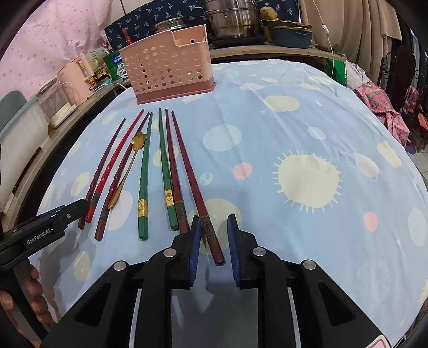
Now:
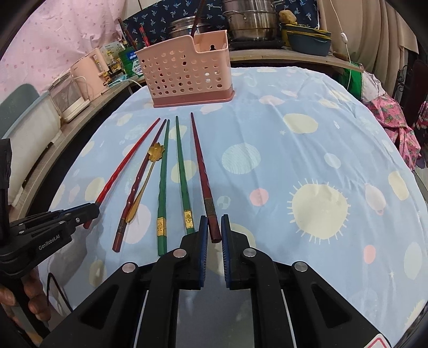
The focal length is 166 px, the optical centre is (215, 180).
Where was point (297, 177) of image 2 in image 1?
[281, 149]
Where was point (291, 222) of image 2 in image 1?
[279, 192]
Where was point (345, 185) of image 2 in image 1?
[332, 155]
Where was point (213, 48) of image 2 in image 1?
[192, 42]
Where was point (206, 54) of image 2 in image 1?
[186, 47]
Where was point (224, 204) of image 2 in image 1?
[206, 180]
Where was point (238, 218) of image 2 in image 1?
[221, 192]
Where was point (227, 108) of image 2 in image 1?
[208, 96]
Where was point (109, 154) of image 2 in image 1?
[94, 150]
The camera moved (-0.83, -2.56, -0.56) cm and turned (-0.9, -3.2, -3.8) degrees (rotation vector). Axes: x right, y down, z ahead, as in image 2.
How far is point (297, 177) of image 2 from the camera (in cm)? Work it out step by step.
Same point in image 1: (281, 149)
Lens distortion: too large to triangulate
Estimated depth ~ 15.9 cm
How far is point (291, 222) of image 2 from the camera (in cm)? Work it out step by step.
Same point in image 1: (279, 192)
Lens distortion: too large to triangulate
Estimated depth ~ 13.3 cm
